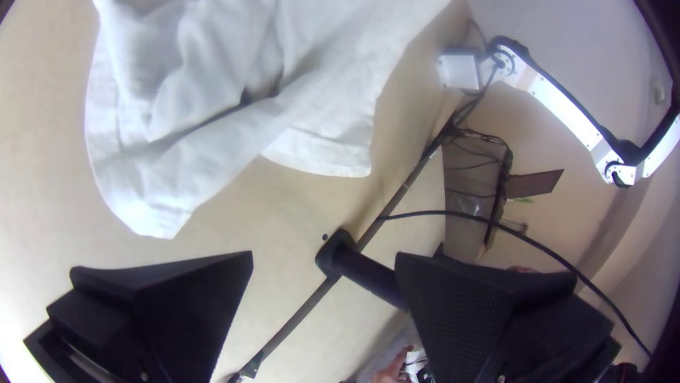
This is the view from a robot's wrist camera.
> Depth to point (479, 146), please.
It's 68.9cm away.
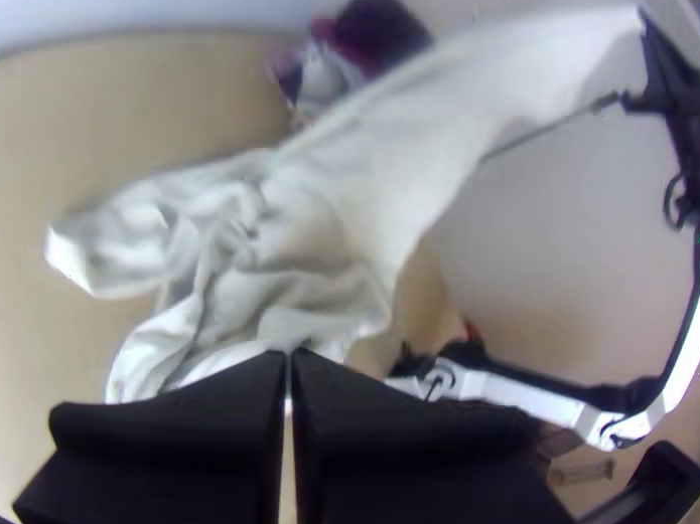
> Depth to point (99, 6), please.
It's 33.4cm away.
